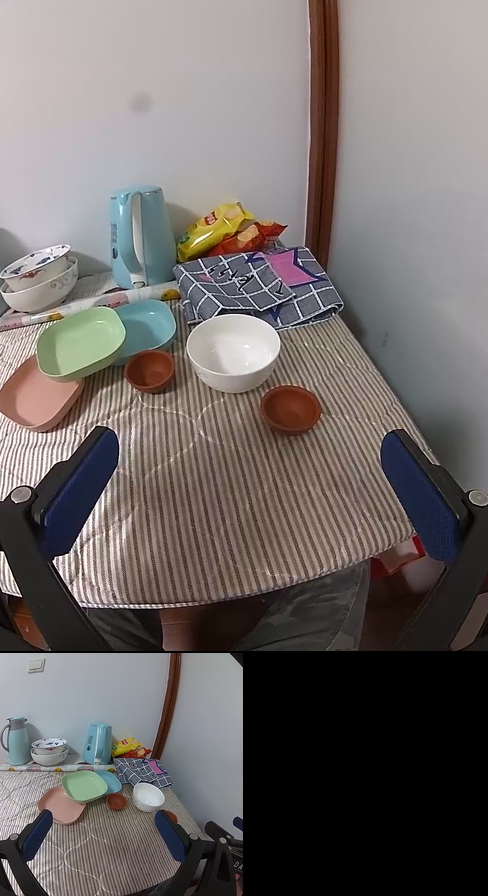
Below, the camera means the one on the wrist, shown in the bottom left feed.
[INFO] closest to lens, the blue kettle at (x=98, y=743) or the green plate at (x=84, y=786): green plate
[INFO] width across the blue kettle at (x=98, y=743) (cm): 13.2
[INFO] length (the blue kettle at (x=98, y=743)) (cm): 20.1
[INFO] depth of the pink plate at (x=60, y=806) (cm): 37.1
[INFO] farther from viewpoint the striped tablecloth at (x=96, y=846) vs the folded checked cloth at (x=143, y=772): folded checked cloth
